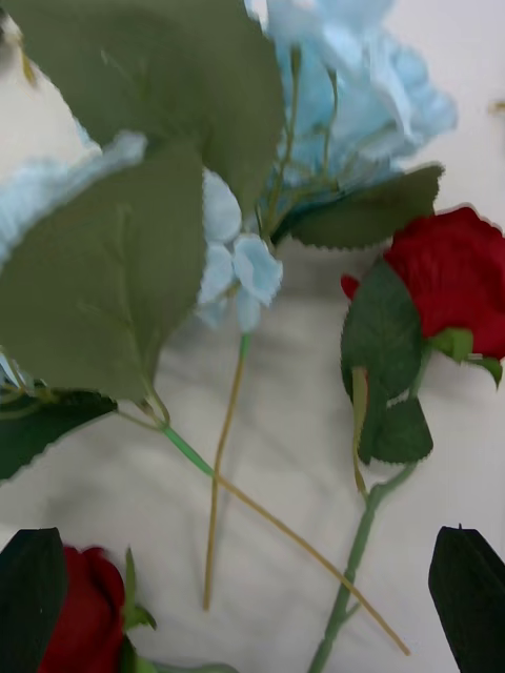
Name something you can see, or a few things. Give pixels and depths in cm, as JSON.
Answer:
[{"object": "deep-red artificial rose", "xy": [453, 280], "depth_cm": 19.0}]

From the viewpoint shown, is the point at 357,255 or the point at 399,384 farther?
the point at 357,255

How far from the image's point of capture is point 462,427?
0.246 m

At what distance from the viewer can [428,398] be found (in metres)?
0.245

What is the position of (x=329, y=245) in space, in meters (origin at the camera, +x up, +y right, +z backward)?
(0.051, 0.045, -0.232)

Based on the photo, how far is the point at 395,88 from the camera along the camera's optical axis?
0.150 metres

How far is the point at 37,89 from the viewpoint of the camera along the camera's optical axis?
237 mm

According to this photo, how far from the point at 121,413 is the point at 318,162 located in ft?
0.512

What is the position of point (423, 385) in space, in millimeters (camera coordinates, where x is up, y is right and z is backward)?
(-29, 103, -246)

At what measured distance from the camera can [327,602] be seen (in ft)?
0.735

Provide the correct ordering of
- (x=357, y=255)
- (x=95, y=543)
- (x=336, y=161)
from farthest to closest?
1. (x=357, y=255)
2. (x=95, y=543)
3. (x=336, y=161)

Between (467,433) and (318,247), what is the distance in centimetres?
14.3

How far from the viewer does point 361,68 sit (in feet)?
0.489

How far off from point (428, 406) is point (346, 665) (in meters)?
0.149

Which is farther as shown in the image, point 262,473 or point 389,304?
point 262,473

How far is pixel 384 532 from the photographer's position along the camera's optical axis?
0.233 metres

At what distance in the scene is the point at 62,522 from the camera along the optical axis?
0.213 m

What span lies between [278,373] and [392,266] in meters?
0.085
